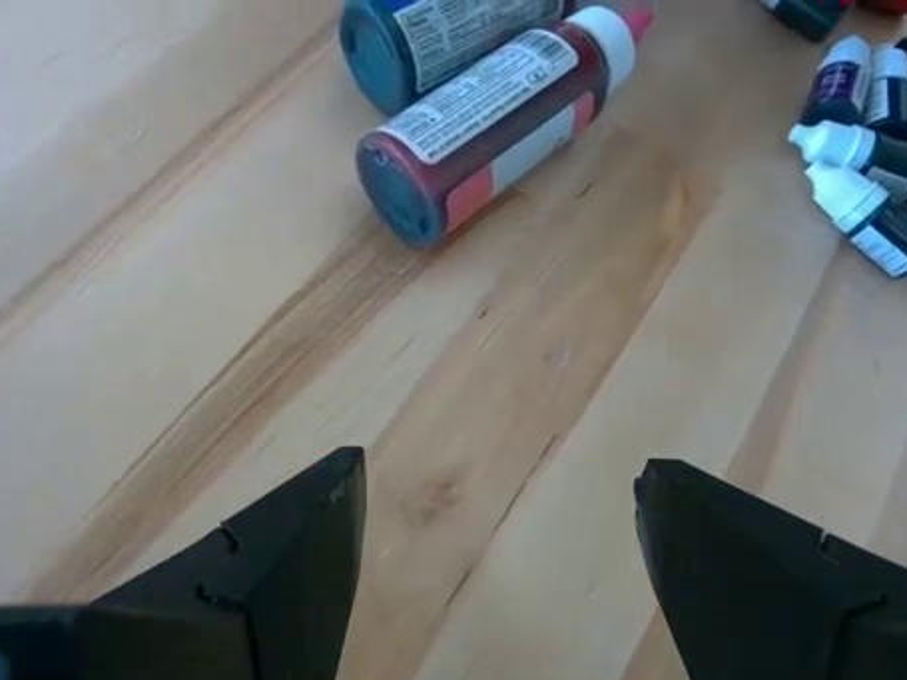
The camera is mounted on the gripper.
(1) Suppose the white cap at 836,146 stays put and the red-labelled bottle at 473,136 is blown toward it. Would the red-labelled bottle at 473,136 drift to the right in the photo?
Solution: yes
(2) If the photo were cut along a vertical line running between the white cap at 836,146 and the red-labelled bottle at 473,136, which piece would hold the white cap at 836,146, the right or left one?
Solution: right
